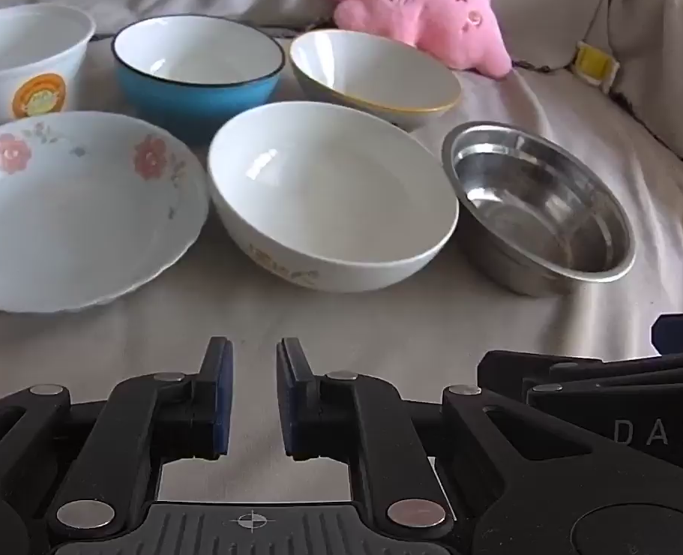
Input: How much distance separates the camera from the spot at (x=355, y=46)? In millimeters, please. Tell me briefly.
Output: Relative to the camera, the spot at (x=355, y=46) sits at a depth of 502 millimeters.
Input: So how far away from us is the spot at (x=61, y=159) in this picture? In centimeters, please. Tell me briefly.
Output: The estimated depth of the spot at (x=61, y=159) from the camera is 36.1 centimeters.
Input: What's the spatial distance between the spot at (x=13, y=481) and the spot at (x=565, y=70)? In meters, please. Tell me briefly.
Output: The spot at (x=13, y=481) and the spot at (x=565, y=70) sit about 0.935 meters from each other.
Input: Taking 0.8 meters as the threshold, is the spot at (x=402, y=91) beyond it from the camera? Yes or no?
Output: No
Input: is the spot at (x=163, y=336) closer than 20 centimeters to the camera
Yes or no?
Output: No
